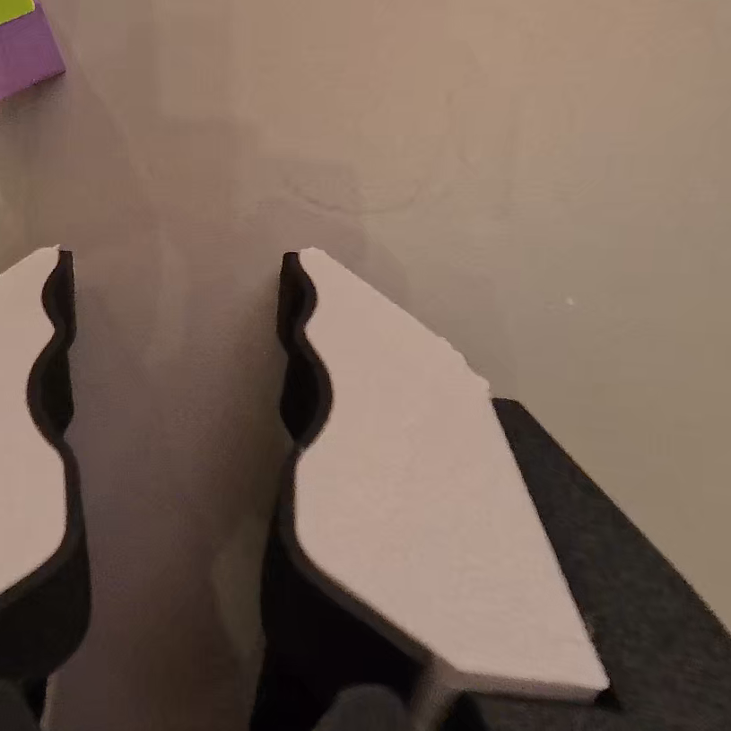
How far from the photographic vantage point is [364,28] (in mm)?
157

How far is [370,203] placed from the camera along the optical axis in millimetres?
153

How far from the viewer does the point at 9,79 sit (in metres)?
0.134

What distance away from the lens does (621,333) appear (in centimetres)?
15.8

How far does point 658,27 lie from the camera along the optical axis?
0.551 ft

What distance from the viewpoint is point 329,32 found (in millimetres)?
156
